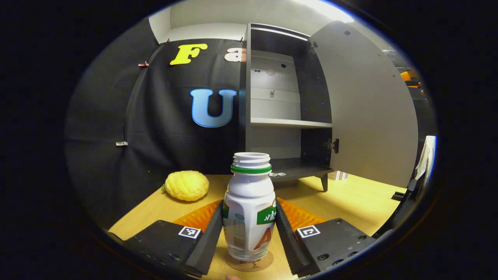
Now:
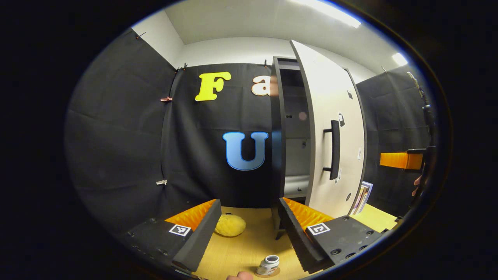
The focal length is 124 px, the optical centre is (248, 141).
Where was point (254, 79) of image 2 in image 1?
[228, 49]
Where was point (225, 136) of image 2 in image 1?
[192, 92]
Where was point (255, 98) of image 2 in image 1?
[226, 63]
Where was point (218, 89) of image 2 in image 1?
[193, 56]
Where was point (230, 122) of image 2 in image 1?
[200, 80]
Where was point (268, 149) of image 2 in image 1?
[235, 106]
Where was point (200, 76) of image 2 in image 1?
[179, 47]
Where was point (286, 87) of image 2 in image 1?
[254, 51]
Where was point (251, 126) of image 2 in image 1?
[220, 84]
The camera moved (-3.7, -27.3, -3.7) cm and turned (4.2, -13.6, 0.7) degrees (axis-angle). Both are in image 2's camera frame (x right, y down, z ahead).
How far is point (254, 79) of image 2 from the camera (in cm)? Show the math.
In image 1: (228, 49)
Lens distortion: too large to triangulate
Estimated depth: about 93.7 cm
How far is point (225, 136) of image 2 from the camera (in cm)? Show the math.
In image 1: (192, 92)
Lens distortion: too large to triangulate
Estimated depth: about 86.9 cm
